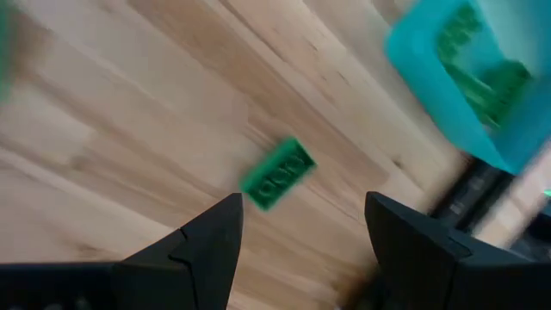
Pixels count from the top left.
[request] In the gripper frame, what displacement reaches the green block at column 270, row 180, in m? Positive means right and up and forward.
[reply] [-0.020, -0.052, 0.129]
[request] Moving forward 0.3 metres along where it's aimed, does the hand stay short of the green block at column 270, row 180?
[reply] nope
